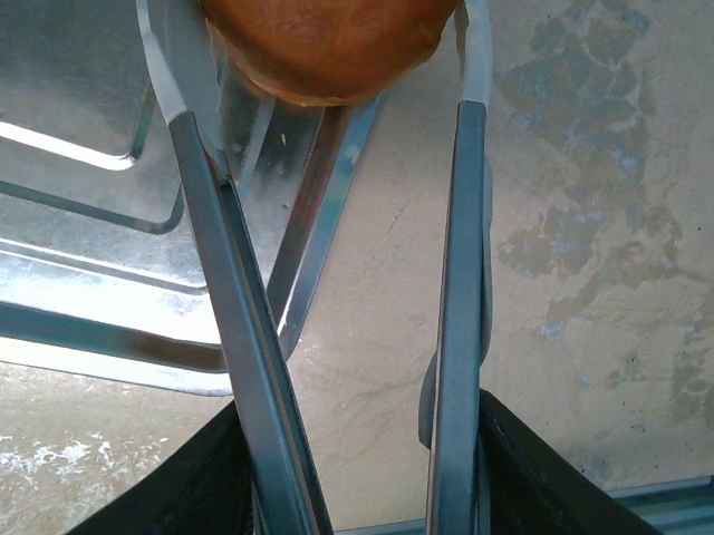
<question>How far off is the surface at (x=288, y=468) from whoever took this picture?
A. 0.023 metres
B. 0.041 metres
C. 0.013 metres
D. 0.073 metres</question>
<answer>D</answer>
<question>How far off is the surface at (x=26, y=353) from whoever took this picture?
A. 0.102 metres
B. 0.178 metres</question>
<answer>B</answer>
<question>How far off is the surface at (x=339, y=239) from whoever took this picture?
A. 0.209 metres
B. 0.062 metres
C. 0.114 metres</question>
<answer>A</answer>
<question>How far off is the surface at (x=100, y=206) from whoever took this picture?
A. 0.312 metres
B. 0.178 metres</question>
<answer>B</answer>
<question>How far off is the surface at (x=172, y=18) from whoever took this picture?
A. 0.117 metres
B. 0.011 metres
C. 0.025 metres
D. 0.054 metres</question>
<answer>A</answer>
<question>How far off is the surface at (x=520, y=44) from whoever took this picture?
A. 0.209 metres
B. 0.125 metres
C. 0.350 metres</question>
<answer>A</answer>
